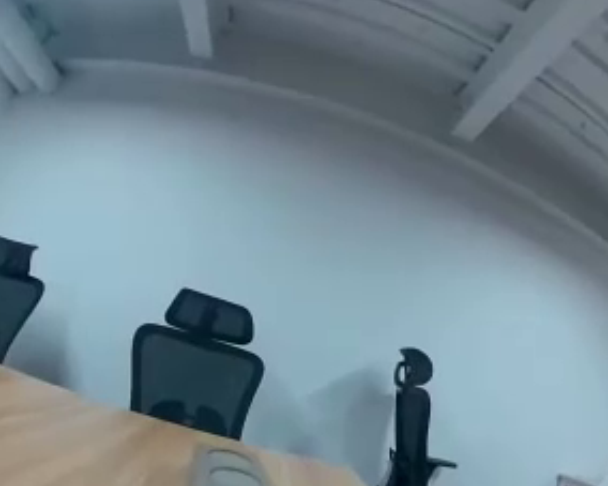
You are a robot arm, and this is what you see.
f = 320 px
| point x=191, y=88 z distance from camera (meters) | 2.10 |
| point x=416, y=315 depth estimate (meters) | 1.78 |
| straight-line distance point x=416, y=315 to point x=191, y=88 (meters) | 1.99 |
